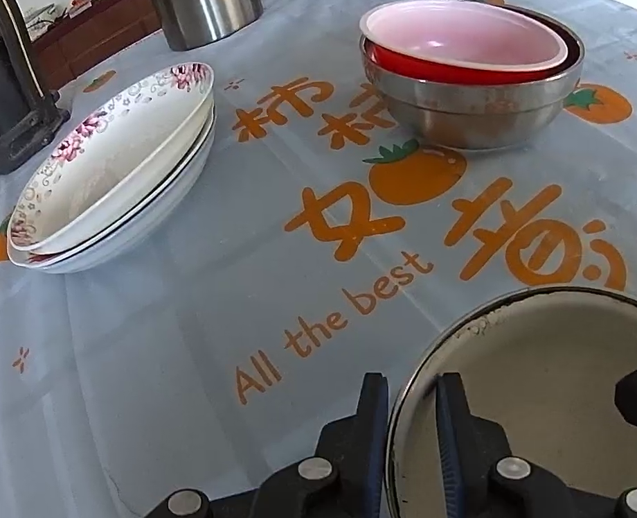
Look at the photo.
i need the depth for pixel x=481, y=276
(Unit: millimetres)
Answer:
178 mm.
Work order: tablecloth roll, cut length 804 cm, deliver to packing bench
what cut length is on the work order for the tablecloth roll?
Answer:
The cut length is 804 cm.
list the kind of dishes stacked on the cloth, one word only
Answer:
Bowls
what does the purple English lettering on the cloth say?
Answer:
The lettering is orange, not purple, and it reads "All the best".
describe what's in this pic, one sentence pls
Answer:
A black gripper is over a cream basin on a grey-blue cloth printed with orange fruit and writing, with stacks of floral, metal and pink bowls further back.
Note to self: check how much farther pixel x=140, y=471 is from the camera than pixel x=607, y=505. (Unit: millimetres)
Answer:
104 mm.
